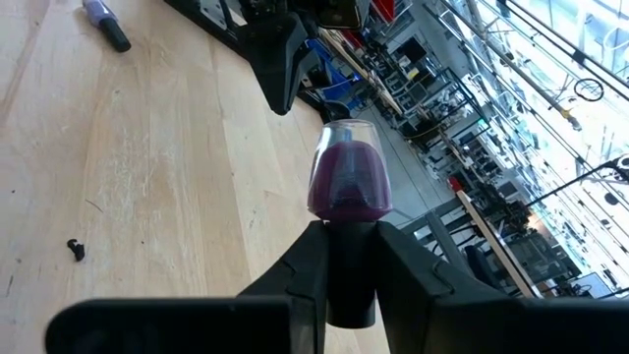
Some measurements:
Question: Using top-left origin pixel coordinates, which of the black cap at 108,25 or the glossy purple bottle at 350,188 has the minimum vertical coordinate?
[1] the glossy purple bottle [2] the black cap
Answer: [2]

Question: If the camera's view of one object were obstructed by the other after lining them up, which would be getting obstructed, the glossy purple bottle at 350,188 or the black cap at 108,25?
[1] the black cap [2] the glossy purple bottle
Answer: [1]

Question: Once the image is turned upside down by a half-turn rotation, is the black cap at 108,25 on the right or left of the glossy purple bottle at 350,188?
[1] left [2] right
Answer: [2]

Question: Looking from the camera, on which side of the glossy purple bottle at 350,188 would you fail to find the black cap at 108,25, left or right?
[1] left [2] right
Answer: [2]

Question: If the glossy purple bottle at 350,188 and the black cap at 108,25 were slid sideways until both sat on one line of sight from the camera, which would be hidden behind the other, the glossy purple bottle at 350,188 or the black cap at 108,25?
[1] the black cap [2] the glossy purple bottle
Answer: [1]

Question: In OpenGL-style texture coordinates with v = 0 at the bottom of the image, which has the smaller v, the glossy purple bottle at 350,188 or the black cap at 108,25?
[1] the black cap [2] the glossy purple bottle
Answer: [2]

